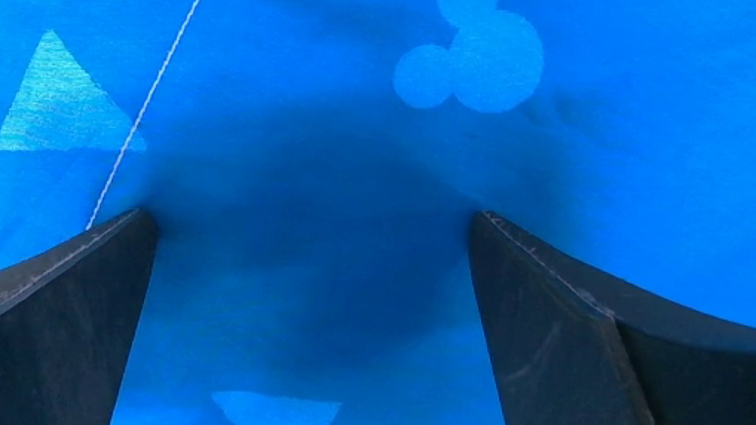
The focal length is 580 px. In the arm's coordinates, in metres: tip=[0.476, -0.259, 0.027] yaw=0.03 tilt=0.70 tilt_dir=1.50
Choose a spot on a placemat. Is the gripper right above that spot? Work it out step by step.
Placemat: pixel (309, 207)
Where the gripper would land: (311, 222)
Error right in the picture ≈ 0.000 m
Error up in the picture ≈ 0.005 m
Picture right, in the arm's axes = (cos(yaw), sin(yaw)) = (cos(0.03), sin(0.03)) = (1.000, 0.030)
Picture up, in the arm's axes = (-sin(yaw), cos(yaw)) = (-0.030, 1.000)
Move = error right · picture right + error up · picture up = 0.000 · (1.000, 0.030) + 0.005 · (-0.030, 1.000) = (0.000, 0.005) m
Goal = tip + move = (0.476, -0.259) + (0.000, 0.005) = (0.476, -0.254) m
Length of the move = √(0.000² + 0.005²) = 0.005 m
Lined up (within 0.02 m)? 0.005 < 0.02, so yes
